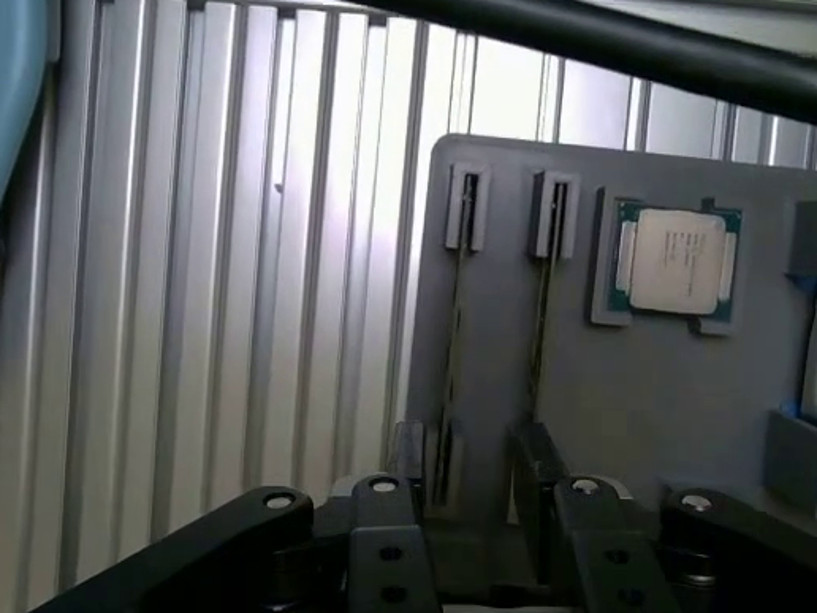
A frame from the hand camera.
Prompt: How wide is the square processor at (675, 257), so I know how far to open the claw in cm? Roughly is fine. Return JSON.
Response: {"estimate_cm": 5}

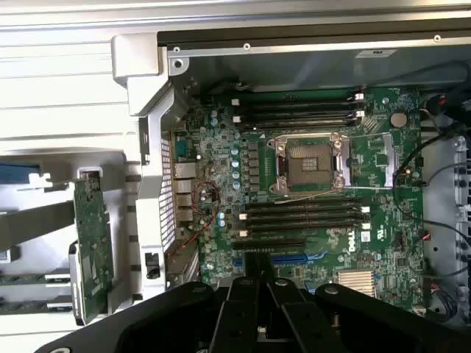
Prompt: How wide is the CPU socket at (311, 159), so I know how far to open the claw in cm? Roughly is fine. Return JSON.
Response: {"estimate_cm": 9}

